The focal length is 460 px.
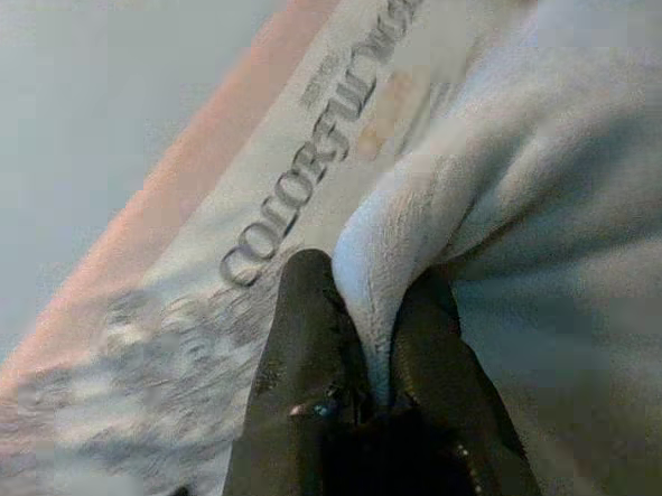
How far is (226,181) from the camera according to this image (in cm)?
67.8

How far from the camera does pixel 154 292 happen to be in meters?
0.62

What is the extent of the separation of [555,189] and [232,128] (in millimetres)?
680

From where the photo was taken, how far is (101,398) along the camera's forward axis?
0.57m

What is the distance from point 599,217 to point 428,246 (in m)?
0.04

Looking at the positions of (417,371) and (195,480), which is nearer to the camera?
(417,371)

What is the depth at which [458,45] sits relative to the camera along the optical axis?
80.1cm

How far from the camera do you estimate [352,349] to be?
0.06 metres

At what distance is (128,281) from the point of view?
0.62 metres

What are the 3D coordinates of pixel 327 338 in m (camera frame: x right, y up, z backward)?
(-0.001, -0.012, -0.063)

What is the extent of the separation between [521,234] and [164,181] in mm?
662

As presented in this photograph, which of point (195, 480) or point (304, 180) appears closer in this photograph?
point (195, 480)

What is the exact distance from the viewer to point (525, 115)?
0.08 m

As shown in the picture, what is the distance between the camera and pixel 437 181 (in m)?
0.07

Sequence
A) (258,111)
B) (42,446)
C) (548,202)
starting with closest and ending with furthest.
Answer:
(548,202) < (42,446) < (258,111)

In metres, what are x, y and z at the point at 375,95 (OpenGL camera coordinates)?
(0.074, 0.255, -0.750)

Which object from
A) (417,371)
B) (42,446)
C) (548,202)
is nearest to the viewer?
(417,371)

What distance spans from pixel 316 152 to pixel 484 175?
64.7cm

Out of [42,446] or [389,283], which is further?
[42,446]

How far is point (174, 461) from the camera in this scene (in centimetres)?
56.5

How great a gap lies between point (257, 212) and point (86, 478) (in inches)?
15.85

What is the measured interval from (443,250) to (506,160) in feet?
0.07

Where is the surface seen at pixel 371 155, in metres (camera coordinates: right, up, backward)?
(0.064, 0.148, -0.716)
